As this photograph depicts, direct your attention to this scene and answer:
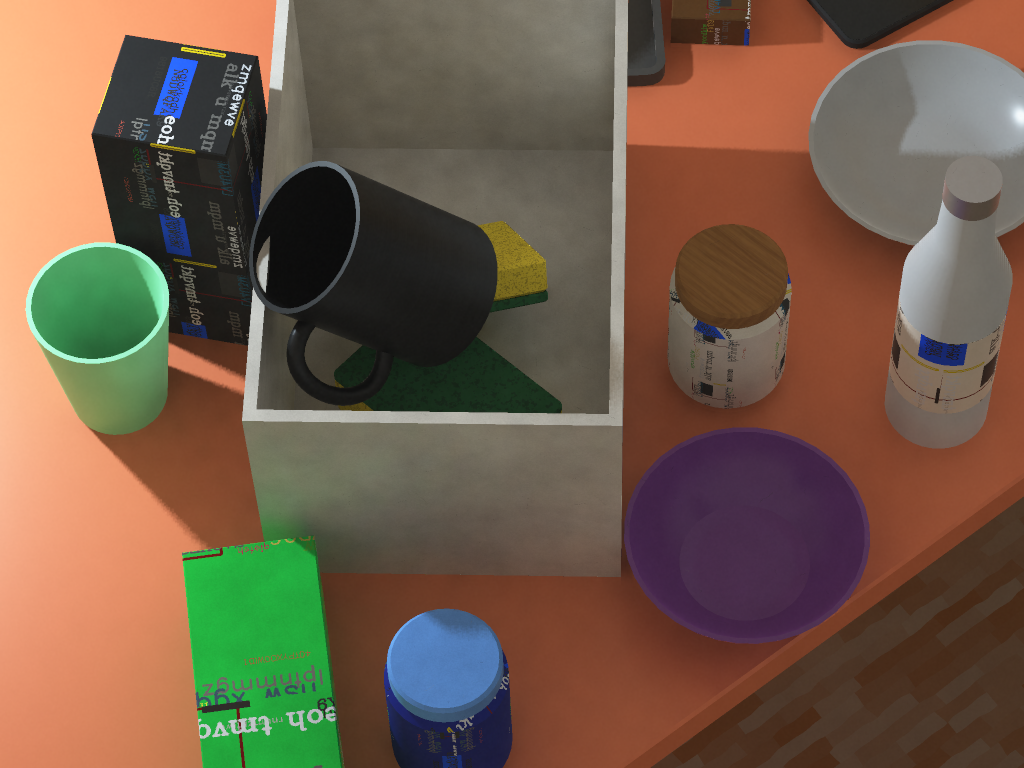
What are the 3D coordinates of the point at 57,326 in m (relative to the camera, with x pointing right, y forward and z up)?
(-0.262, 1.907, 0.033)

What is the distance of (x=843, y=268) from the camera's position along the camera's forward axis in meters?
1.981

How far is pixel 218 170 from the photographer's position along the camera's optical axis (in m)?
1.806

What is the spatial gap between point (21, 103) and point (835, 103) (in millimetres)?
505

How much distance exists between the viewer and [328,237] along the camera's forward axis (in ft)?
5.988

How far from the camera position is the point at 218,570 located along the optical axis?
1.808 m

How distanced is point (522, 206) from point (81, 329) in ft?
0.917

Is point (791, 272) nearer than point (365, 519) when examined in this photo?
No

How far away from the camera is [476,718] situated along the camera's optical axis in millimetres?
1739

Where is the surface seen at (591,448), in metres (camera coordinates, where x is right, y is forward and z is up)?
(0.042, 1.753, -0.034)

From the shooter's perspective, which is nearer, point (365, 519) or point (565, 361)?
point (365, 519)

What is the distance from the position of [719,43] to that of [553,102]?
5.54 inches

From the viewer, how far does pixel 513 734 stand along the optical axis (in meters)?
1.828

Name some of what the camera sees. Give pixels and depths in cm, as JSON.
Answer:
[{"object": "box", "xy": [187, 174], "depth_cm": 181.6}, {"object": "bottle", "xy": [951, 314], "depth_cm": 179.5}]

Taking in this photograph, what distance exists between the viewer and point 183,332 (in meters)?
1.965

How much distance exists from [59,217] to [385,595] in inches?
13.05

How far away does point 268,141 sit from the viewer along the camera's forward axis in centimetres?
183.1
